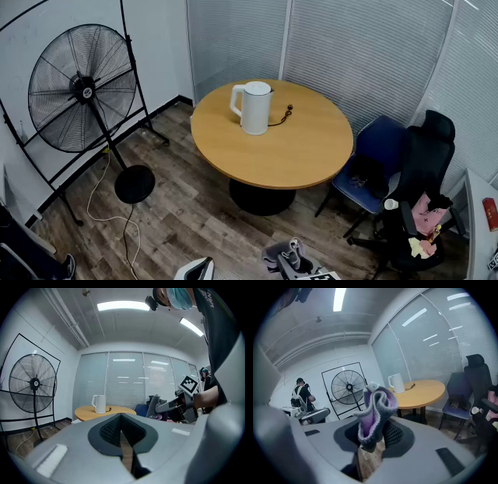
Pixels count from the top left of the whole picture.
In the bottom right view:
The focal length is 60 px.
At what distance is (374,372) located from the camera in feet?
7.377

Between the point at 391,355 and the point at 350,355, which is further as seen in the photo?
the point at 350,355

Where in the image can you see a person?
[302,395]

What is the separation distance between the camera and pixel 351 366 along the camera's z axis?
5.538 feet

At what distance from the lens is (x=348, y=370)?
4.044 feet

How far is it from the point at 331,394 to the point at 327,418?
90.8cm

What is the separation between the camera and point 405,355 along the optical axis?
3.817 ft

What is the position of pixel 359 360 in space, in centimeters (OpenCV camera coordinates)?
(-64.0, -95.6, 207.4)

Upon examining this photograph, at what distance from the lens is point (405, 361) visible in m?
1.218

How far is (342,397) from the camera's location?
121.3cm

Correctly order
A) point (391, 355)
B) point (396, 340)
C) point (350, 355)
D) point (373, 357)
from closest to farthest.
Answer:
1. point (396, 340)
2. point (391, 355)
3. point (350, 355)
4. point (373, 357)

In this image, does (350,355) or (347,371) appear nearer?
(347,371)

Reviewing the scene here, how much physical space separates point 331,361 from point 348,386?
1355 millimetres

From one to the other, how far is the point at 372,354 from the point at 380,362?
1.920 ft

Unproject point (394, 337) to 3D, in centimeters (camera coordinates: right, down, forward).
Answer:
(46.8, -122.9, 117.0)

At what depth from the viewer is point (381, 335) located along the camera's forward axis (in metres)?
1.446

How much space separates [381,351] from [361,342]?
116.5 centimetres

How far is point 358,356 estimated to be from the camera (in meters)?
2.069
